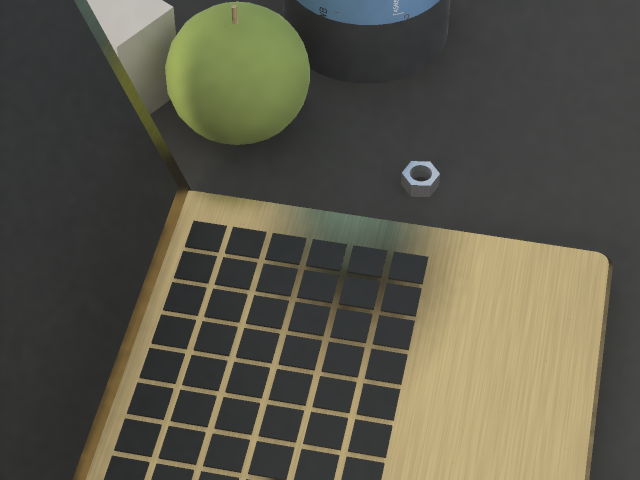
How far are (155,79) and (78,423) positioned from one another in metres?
0.215

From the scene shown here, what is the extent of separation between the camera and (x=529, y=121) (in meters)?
0.801

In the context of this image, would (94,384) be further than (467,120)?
No

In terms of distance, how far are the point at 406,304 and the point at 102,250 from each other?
13.7 cm

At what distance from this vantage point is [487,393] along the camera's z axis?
0.676 m

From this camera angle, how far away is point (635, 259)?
741mm

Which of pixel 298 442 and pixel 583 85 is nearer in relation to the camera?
pixel 298 442

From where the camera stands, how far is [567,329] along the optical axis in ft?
2.292

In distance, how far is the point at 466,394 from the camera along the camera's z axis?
2.216 ft

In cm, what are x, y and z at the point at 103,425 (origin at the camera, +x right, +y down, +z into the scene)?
(-9.1, 7.8, 66.4)

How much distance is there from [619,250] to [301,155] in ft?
0.533

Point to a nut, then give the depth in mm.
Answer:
(423, 172), 773 mm

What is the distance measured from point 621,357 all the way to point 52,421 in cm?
25.2

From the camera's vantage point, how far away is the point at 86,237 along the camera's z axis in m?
0.662

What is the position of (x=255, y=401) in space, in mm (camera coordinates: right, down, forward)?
(-27, 69, 673)

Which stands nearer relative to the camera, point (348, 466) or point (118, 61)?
point (348, 466)

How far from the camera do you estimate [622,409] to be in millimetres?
685

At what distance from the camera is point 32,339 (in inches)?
24.34
